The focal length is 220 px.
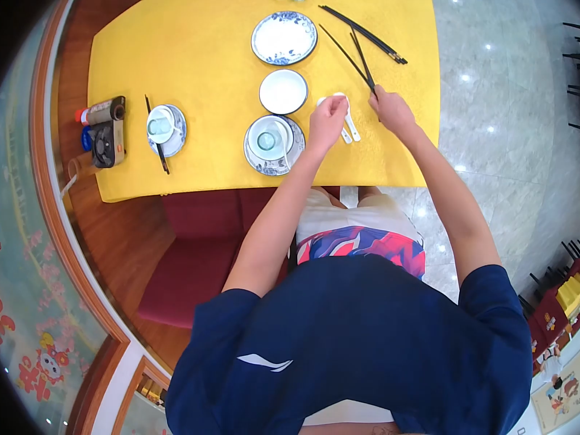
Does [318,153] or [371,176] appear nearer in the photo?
[318,153]

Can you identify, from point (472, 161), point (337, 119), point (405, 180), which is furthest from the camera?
point (472, 161)

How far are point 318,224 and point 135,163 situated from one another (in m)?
0.66

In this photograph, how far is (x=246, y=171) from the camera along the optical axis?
614mm

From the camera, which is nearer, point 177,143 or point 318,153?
point 318,153

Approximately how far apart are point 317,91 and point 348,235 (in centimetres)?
37.2

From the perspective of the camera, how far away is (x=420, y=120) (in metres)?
0.48

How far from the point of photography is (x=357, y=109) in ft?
1.64

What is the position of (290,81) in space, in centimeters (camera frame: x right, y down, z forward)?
(-0.7, -31.7, 44.9)

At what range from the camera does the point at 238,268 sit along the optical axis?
14.27 inches

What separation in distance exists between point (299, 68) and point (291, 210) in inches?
14.63

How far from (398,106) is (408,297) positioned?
1.218 ft

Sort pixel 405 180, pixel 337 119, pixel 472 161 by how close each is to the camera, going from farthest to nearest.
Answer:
pixel 472 161, pixel 405 180, pixel 337 119

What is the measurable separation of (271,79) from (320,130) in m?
0.20

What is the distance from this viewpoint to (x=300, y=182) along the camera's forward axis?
1.293 feet

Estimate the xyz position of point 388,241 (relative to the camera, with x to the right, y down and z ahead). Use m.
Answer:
(0.230, 0.056, 0.481)

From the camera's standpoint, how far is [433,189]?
1.137ft

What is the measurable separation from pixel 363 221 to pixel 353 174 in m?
0.13

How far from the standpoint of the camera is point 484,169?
1109 millimetres

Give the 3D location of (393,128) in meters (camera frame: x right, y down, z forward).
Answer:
(0.207, -0.186, 0.394)

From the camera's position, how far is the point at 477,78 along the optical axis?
0.85 m

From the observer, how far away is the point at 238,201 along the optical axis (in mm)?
1034

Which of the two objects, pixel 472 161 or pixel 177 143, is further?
pixel 472 161
